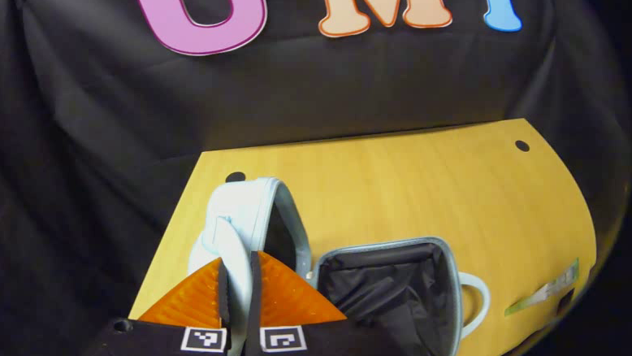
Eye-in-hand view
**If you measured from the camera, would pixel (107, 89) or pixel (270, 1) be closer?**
pixel (270, 1)

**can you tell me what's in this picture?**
an orange and black gripper is holding part of a pale blue case or bag with a dark lining that sits open on a yellowish wooden table, with black fabric and colourful letters behind it.

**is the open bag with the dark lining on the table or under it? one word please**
on

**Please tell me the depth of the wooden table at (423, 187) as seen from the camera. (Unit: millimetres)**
560

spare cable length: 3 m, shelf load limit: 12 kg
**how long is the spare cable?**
the spare cable is 3 m long.

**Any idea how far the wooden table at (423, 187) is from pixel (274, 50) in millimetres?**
472

